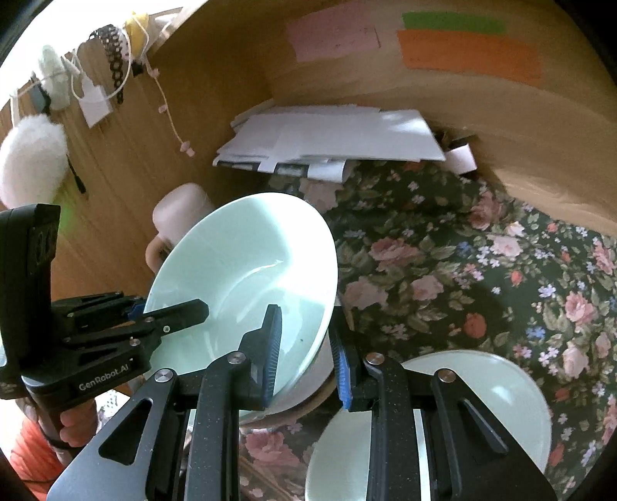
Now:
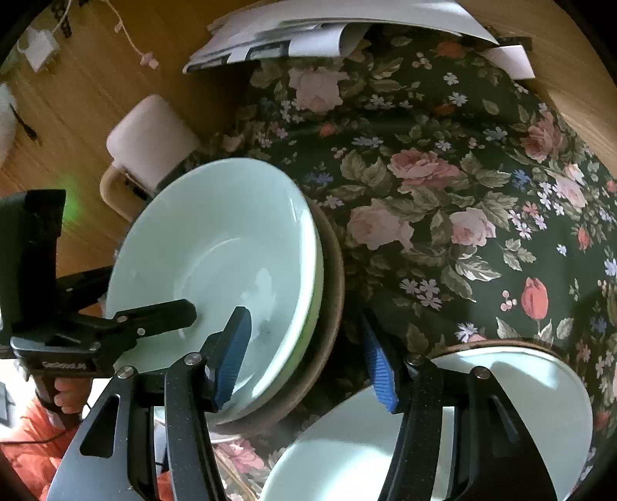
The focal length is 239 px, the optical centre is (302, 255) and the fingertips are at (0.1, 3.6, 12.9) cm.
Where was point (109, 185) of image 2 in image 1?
[154, 254]
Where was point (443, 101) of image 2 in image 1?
[408, 201]
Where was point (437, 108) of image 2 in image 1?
[404, 206]
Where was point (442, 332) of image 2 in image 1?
[410, 352]
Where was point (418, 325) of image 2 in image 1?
[395, 349]
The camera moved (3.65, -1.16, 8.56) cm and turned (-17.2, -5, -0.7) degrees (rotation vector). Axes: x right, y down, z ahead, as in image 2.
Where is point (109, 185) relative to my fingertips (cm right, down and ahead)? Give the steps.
Same point in image 1: (154, 254)
Lens distortion: too large to triangulate
Depth: about 17.8 cm
Right of the camera: about -19.9 cm
Down from the camera: about -7.2 cm
Offset = (right, down, depth) - fingertips = (-19.9, -7.2, 17.8) - (0.1, 3.6, 12.9) = (-20.0, -10.8, 4.9) cm
Is that point where the fingertips would close? no
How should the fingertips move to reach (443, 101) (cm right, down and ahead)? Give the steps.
Same point in image 1: (408, 201)
Lens distortion: too large to triangulate
Depth: about 14.2 cm
Right of the camera: about 11.8 cm
Down from the camera: about -12.9 cm
Offset = (right, down, depth) - fingertips = (11.8, -12.9, 14.2) - (0.1, 3.6, 12.9) = (11.7, -16.5, 1.3) cm
Is that point where the fingertips would close? no
